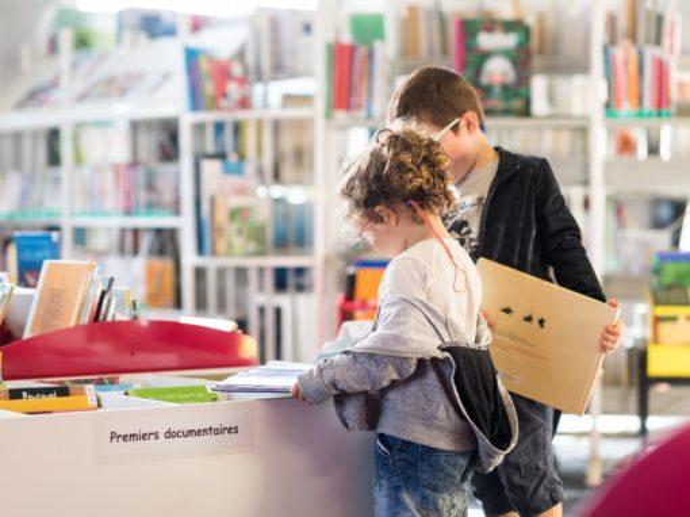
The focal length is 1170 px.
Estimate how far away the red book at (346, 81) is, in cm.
499.2
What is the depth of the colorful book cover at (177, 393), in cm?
216.4
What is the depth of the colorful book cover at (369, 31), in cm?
530.1
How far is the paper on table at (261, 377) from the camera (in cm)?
210.7
